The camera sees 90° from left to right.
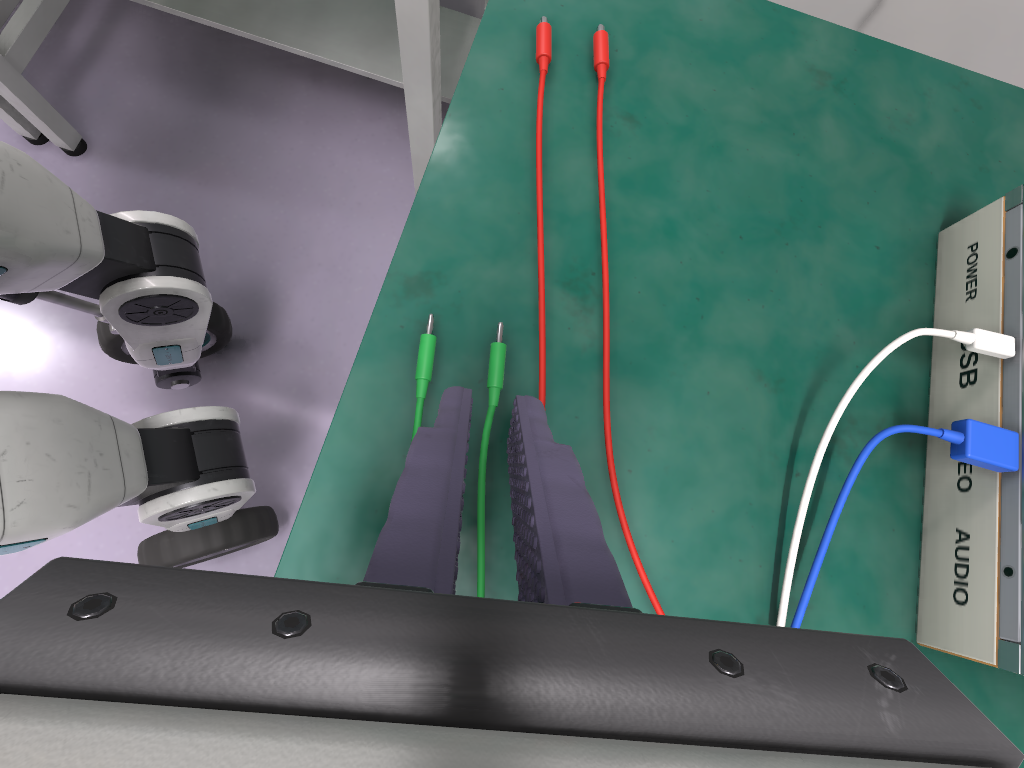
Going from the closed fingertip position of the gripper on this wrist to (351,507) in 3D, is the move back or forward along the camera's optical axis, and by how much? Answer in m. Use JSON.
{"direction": "forward", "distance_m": 0.060}

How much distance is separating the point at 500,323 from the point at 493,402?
1.85 inches

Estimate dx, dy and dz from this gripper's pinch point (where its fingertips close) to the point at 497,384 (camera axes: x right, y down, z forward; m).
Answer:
(0.001, -0.014, 0.076)

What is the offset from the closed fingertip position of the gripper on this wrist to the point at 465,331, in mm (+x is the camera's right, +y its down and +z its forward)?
(-18, -45, 90)

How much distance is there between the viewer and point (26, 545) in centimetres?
42.9

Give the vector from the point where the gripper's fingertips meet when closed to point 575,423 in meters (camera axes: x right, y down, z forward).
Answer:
(0.045, 0.008, 0.085)

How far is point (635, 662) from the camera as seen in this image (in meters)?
0.07

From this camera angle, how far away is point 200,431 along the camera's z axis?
583 mm

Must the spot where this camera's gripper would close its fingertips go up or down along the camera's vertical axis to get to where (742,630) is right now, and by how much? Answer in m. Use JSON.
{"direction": "down", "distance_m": 0.023}

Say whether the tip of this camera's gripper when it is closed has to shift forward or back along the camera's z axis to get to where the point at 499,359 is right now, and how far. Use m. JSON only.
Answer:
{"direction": "forward", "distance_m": 0.079}

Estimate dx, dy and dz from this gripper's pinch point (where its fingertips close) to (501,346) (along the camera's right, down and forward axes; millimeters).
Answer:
(3, -35, 81)

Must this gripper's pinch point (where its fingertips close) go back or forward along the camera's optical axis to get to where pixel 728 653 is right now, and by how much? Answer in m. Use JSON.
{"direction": "back", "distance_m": 0.135}

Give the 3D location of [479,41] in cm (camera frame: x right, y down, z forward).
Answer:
(-2.2, -23.3, 34.7)

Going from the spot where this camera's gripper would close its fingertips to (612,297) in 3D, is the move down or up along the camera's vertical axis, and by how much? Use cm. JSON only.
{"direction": "up", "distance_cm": 6.7}

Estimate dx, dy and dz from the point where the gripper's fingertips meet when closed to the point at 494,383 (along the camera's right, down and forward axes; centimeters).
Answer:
(-0.1, -1.4, 7.6)

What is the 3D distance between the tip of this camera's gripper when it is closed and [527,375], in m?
0.09

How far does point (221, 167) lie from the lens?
3.808ft

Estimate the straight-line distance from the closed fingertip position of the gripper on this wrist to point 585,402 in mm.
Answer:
103
